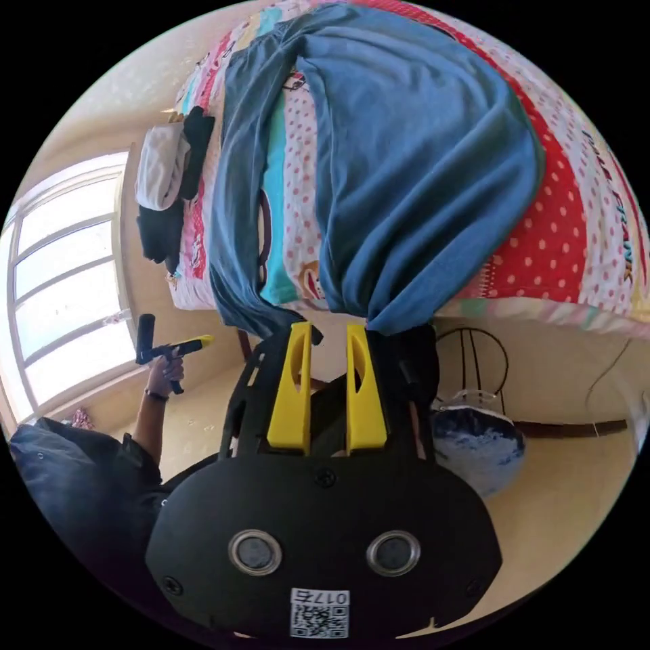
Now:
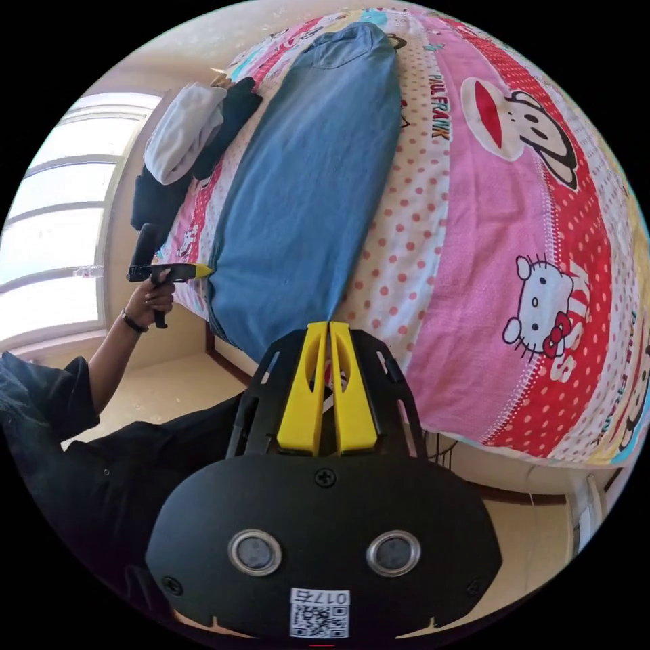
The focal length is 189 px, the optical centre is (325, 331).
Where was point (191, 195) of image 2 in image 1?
[188, 215]
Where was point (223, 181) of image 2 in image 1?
[208, 190]
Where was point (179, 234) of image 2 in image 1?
[187, 249]
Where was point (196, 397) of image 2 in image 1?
hidden
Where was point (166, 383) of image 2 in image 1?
[214, 395]
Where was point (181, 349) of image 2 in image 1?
[221, 363]
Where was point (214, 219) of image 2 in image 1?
[210, 220]
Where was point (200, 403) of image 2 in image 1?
hidden
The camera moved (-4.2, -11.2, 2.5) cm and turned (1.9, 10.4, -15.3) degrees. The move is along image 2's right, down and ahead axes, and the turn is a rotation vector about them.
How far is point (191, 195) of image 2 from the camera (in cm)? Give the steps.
Same point in image 1: (188, 215)
Lens distortion: too large to triangulate
Depth by eye ≈ 39.3 cm
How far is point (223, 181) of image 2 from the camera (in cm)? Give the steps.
Same point in image 1: (208, 190)
Lens distortion: too large to triangulate
Depth by eye ≈ 29.7 cm
